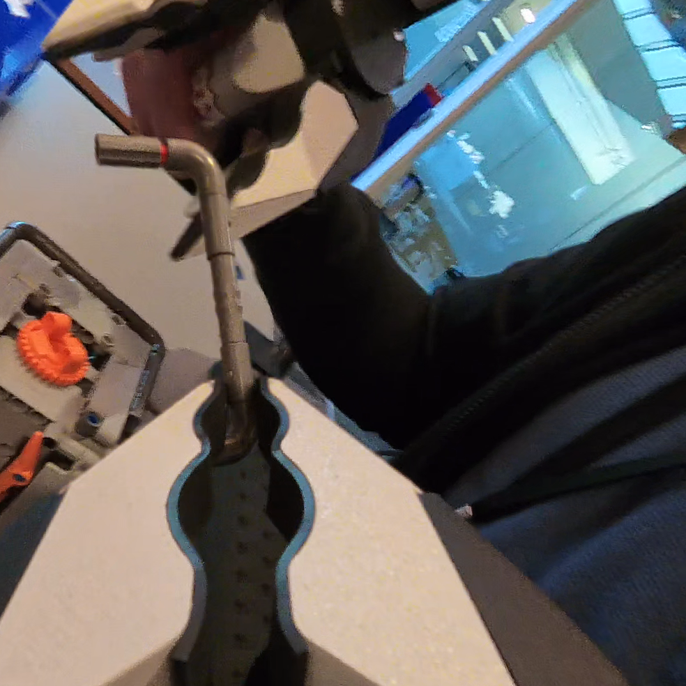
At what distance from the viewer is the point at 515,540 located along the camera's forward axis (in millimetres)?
299

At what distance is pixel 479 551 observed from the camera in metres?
0.08

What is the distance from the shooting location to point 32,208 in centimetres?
42.4

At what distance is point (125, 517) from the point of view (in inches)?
3.18

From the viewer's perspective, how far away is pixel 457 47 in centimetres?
513.4

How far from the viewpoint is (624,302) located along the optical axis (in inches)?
13.96

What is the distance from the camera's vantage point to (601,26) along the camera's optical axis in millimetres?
4379

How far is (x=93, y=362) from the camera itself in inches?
8.93

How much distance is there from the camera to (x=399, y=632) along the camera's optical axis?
0.07 meters

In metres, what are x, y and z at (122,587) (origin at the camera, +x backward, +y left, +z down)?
(-0.068, 0.030, 0.034)
